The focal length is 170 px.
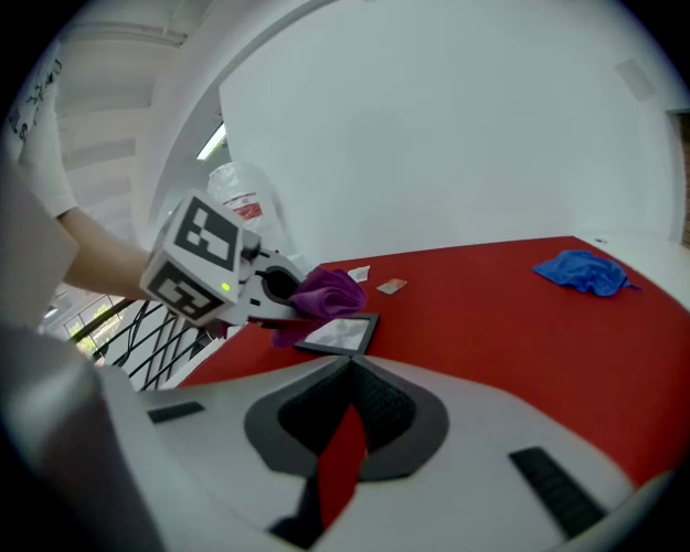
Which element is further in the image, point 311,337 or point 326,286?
point 311,337

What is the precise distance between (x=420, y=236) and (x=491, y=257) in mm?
277

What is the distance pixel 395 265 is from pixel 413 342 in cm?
35.9

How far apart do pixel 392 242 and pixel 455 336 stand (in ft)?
1.628

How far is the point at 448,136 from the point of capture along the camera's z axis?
0.423 meters

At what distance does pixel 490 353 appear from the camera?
18.8 cm

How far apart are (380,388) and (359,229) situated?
2.237 ft

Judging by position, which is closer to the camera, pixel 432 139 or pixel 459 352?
pixel 459 352

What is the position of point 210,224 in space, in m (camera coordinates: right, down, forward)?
(-0.108, -0.041, 0.110)

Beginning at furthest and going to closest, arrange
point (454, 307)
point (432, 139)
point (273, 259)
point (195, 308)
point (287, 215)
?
point (287, 215) → point (432, 139) → point (454, 307) → point (273, 259) → point (195, 308)

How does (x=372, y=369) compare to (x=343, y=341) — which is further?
(x=343, y=341)

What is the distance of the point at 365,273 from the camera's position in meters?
0.586

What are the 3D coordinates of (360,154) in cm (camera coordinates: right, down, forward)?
(5.9, -47.7, 56.4)

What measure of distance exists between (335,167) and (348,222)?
0.795ft

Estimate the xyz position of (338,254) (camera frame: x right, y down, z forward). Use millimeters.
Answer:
(-32, -104, 797)

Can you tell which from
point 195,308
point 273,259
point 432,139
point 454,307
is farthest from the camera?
point 432,139

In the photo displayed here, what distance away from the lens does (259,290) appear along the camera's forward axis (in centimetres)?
16.8

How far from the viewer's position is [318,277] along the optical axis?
20.6cm

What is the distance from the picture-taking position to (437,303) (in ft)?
1.096

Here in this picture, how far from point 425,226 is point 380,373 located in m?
0.645

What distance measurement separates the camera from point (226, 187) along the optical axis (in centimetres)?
54.1

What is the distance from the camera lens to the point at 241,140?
27.69 inches

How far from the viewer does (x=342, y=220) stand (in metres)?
0.713
